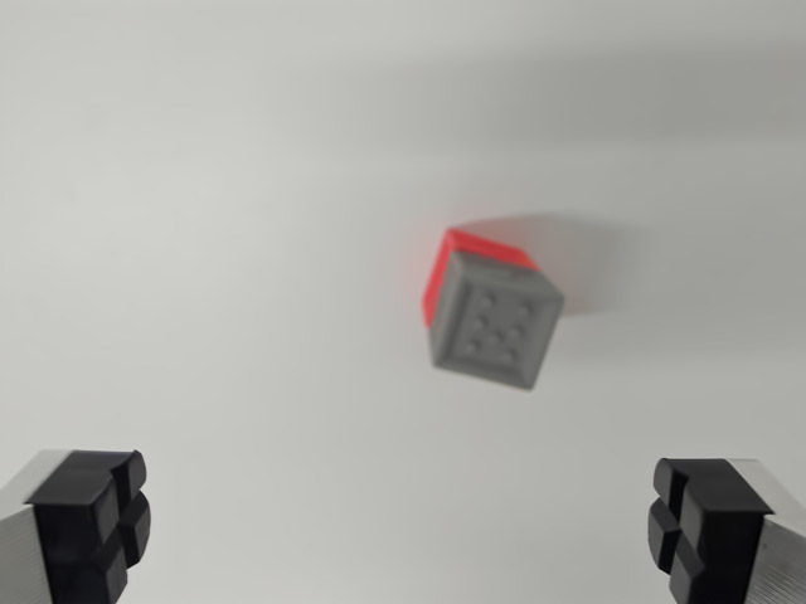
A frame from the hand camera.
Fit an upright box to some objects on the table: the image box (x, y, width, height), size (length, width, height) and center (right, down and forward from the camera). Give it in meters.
- red and gray block: [423, 229, 141, 161], [0.061, 0.060, 0.104], [0.047, -0.003, 0.376] m

